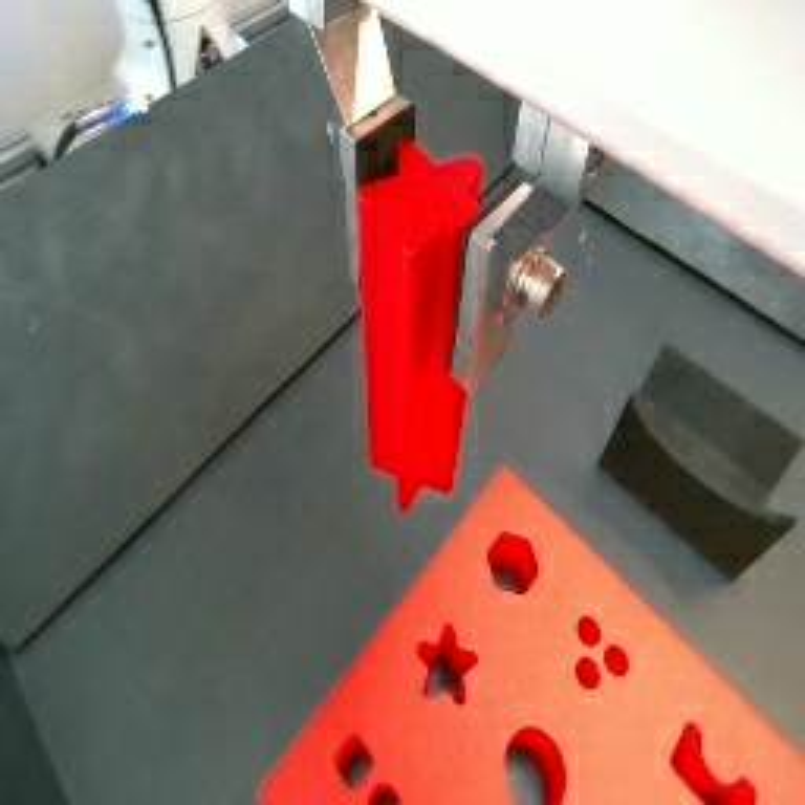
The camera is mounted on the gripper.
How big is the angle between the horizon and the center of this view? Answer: about 53 degrees
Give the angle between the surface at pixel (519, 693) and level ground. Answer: about 1 degree
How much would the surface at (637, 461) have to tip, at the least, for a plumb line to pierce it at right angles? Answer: about 89 degrees
